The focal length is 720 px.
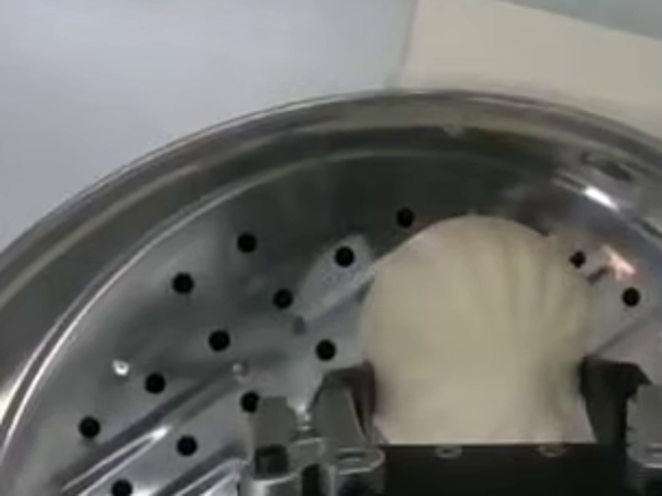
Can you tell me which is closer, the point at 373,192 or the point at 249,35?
the point at 373,192

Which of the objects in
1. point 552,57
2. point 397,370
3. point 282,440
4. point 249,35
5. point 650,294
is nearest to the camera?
point 282,440

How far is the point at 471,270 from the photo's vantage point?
225 mm

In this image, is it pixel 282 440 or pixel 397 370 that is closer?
pixel 282 440

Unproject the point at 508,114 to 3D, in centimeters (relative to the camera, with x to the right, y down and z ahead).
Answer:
(4.6, -3.4, 17.9)

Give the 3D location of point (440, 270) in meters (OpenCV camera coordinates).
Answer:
(0.035, 0.007, 0.227)

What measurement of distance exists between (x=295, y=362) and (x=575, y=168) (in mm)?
114

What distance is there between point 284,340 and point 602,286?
11.6cm

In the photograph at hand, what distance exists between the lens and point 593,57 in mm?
201

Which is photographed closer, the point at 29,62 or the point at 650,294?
the point at 650,294

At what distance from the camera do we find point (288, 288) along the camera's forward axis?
0.249 m

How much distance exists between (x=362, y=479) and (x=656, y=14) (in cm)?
34.9

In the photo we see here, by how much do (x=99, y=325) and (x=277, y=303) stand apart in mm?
57

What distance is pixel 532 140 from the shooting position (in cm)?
18.6

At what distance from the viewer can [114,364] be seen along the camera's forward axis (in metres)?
0.251

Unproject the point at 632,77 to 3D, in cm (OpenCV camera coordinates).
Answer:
(8.9, -5.1, 19.9)

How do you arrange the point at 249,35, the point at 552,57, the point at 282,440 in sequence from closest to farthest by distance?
the point at 282,440, the point at 552,57, the point at 249,35

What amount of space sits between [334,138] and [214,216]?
68mm

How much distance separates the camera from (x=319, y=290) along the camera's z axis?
24.8 cm

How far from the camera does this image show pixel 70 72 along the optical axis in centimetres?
41.1

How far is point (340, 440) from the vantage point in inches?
6.53

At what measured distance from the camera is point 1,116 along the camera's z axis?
0.413m

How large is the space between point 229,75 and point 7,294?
0.241 metres
